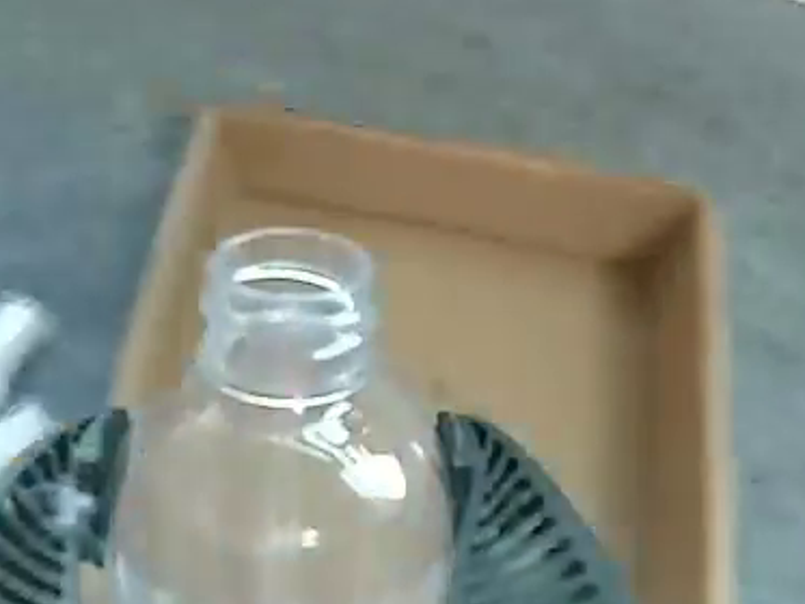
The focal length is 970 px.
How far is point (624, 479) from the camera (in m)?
0.280
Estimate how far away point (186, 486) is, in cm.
10.7
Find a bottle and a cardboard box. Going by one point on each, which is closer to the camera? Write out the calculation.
Bottle: at (281, 529), depth ≈ 10.4 cm
Cardboard box: at (551, 292), depth ≈ 31.0 cm
Comparison: 10.4 < 31.0
Closer: bottle
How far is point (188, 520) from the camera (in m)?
0.106
